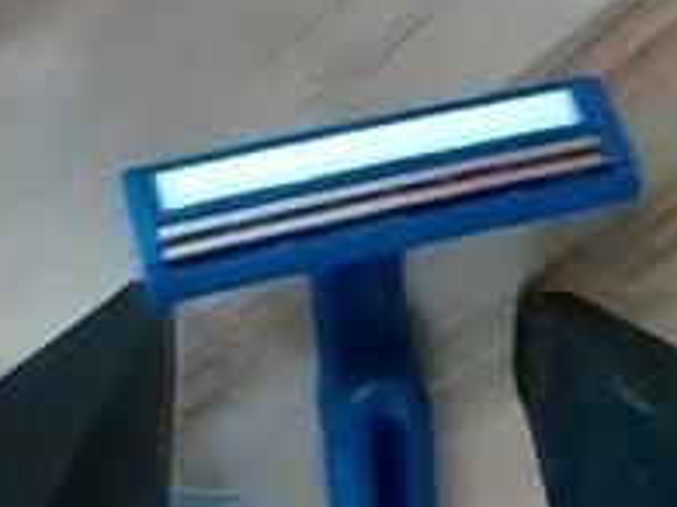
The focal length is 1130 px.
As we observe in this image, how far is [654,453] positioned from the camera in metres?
0.081

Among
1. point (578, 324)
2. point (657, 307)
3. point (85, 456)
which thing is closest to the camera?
point (85, 456)

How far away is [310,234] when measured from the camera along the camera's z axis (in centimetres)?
9.5

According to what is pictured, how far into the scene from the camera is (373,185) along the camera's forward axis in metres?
0.097

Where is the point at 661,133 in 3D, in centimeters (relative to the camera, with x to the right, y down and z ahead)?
(3.0, -1.1, 10.7)

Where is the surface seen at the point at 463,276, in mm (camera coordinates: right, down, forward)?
(12, 2, 116)

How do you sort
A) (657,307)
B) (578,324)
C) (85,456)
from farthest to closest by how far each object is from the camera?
(657,307)
(578,324)
(85,456)

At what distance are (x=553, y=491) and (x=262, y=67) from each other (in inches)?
1.80

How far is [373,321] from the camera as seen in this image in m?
0.114

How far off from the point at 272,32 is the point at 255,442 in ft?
0.158

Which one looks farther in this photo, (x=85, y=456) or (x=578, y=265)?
(x=578, y=265)

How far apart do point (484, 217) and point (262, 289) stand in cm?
2.9

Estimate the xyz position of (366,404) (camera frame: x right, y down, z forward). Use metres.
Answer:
(0.002, 0.015, 0.114)

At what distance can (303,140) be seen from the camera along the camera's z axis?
100 millimetres

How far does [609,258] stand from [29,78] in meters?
0.060

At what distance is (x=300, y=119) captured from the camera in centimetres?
10.8

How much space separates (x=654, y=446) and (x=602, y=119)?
0.107 feet

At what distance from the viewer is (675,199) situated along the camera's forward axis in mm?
111

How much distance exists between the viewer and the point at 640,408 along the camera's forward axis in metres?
0.082

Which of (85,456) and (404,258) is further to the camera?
(404,258)

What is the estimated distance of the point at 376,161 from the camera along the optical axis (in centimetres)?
9.8
